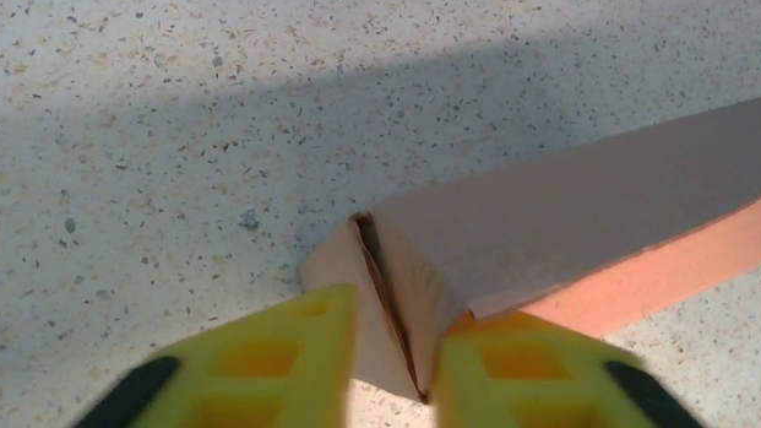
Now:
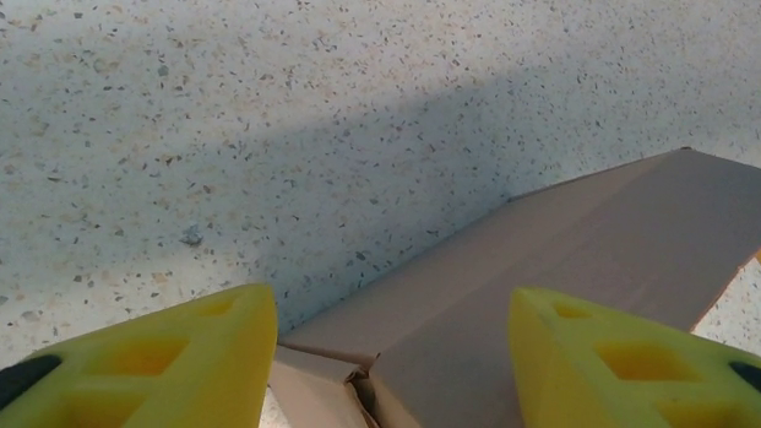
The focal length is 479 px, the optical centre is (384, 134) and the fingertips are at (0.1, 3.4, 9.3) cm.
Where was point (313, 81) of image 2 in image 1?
[364, 64]
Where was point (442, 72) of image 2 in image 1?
[500, 48]
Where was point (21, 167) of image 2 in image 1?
[92, 156]
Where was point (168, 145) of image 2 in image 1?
[224, 132]
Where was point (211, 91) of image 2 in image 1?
[263, 78]
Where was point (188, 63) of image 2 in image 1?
[240, 53]
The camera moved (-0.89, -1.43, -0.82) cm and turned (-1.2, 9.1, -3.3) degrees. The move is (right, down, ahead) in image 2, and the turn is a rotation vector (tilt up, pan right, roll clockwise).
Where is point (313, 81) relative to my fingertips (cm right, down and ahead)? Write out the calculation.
In image 1: (364, 64)
Lens distortion: small
Without the rotation = (364, 64) rotated by (1.2, -9.1, 3.3) degrees = (291, 49)
Shift in y = 49 - 81 = -32 px
Pixels from centre = 49 - 134 = -85 px
Depth = (focal length · move down - pixels from centre · move ahead) / shift = (479 · (-1.43) - (-85) · (-0.82)) / (-32) = (-684.97 - 69.7) / (-32) = -754.67 / (-32) = 23.6 cm
Right of the camera = (x - centre x) · depth / focal length = (313 - 384) · 23.6 / 479 = -3.5 cm
Down from the camera = (y - centre y) · depth / focal length = (81 - 134) · 23.6 / 479 = -2.6 cm
From the fingertips = (right, down, depth) - fingertips = (-3.5, -2.6, 23.6) - (0.1, 3.4, 9.3) = (-3.6, -6.0, 14.3) cm
Would closing now pinch that exact spot? no
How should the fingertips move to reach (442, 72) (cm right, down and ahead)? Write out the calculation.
In image 1: (500, 48)
Lens distortion: small
Without the rotation = (500, 48) rotated by (1.2, -9.1, 3.3) degrees = (427, 44)
Shift in y = 44 - 72 = -28 px
Pixels from centre = 44 - 134 = -90 px
Depth = (focal length · move down - pixels from centre · move ahead) / shift = (479 · (-1.43) - (-90) · (-0.82)) / (-28) = (-684.97 - 73.8) / (-28) = -758.77 / (-28) = 27.1 cm
Right of the camera = (x - centre x) · depth / focal length = (442 - 384) · 27.1 / 479 = 3.3 cm
Down from the camera = (y - centre y) · depth / focal length = (72 - 134) · 27.1 / 479 = -3.5 cm
From the fingertips = (right, down, depth) - fingertips = (3.3, -3.5, 27.1) - (0.1, 3.4, 9.3) = (3.2, -6.9, 17.8) cm
Would closing now pinch that exact spot? no
